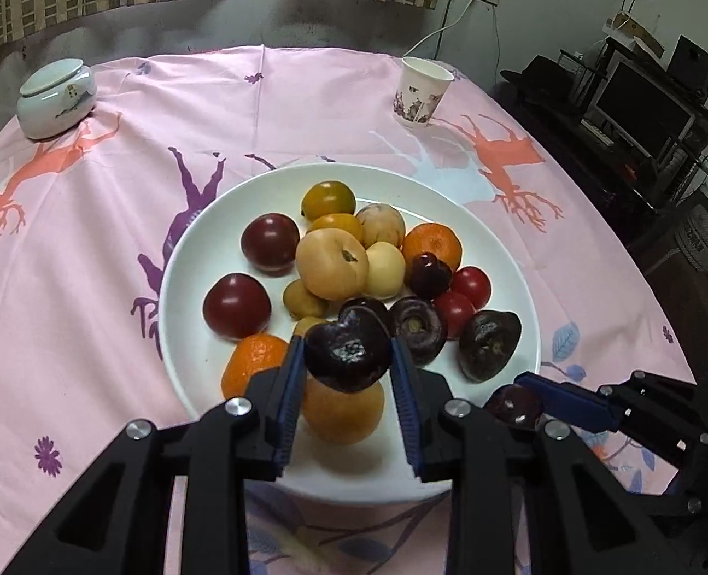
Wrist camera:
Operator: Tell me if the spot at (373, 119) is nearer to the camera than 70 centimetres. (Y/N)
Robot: Y
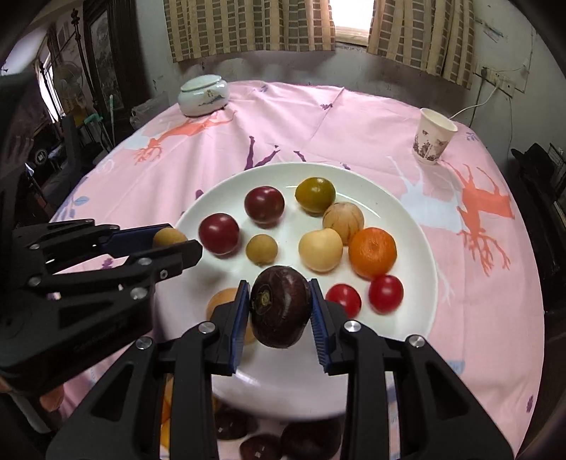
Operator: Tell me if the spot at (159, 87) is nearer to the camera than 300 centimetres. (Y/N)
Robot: Y
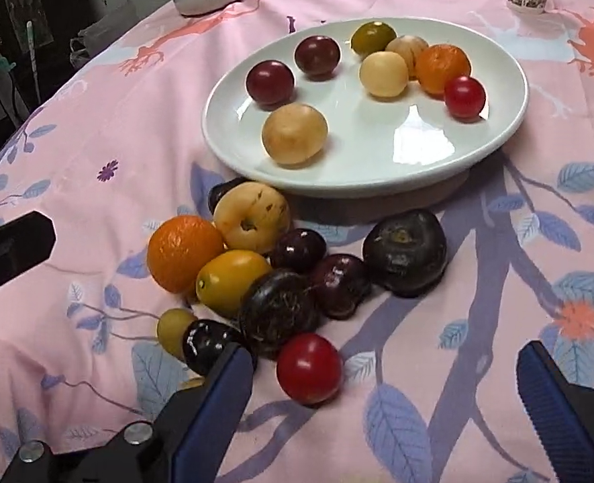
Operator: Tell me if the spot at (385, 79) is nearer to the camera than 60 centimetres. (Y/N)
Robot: Y
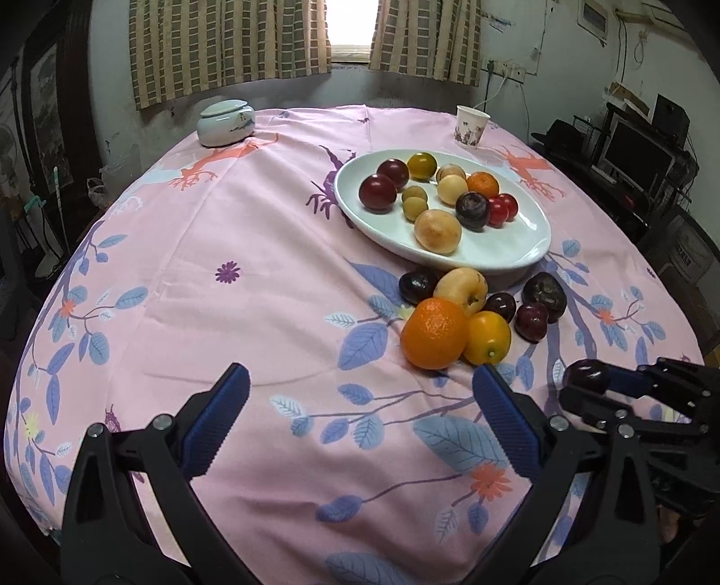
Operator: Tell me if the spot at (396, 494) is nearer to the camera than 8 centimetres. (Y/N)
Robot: N
